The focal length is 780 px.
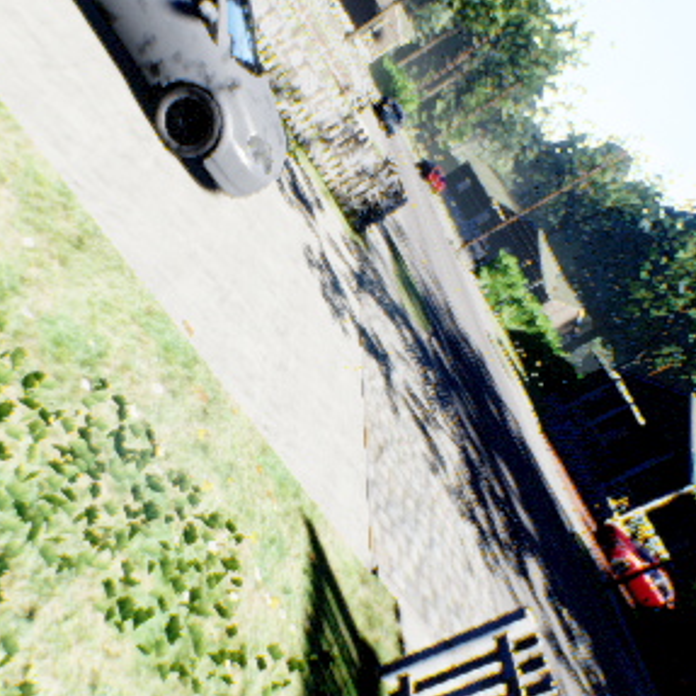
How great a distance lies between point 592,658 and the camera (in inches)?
631

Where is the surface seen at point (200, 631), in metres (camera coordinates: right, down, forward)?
(-0.81, 1.55, 4.11)

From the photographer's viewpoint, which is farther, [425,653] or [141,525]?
[425,653]

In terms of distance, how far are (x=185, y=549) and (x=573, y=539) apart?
71.7 feet

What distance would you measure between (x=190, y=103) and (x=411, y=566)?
5327mm

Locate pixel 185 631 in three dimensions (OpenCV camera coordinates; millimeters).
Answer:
(-888, 1540, 4083)

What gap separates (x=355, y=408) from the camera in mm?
9592

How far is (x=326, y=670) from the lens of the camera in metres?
5.33

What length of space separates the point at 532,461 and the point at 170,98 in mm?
20414

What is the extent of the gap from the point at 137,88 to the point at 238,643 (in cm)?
618

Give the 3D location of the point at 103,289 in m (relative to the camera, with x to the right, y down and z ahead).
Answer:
(-1.71, -0.39, 5.24)

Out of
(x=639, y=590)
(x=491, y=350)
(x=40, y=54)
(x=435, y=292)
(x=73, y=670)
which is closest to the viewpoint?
(x=73, y=670)

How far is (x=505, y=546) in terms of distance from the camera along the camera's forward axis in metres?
13.7

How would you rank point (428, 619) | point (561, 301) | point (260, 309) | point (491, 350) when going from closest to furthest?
point (428, 619)
point (260, 309)
point (491, 350)
point (561, 301)

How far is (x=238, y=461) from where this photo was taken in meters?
5.79

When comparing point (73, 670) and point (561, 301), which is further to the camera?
point (561, 301)

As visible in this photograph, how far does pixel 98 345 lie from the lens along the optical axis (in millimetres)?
4798

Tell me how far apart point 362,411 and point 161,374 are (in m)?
4.74

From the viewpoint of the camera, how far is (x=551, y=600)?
15205mm

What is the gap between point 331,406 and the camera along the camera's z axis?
8.71 metres

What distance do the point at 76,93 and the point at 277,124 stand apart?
2794 mm

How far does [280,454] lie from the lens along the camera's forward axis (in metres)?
6.60
